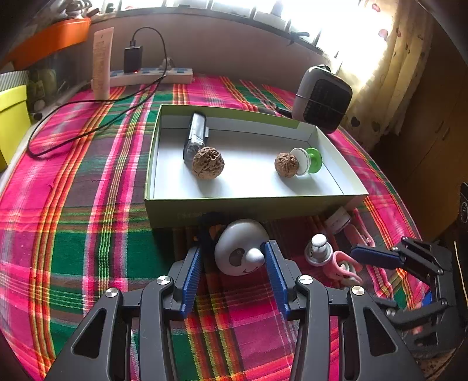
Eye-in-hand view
[request] Where would the white panda-faced egg toy be in the camera's coordinate system (x right, y down, z forward)? Give x, y, z in centimetres.
[reply] [0.3, 3.6, 11.4]
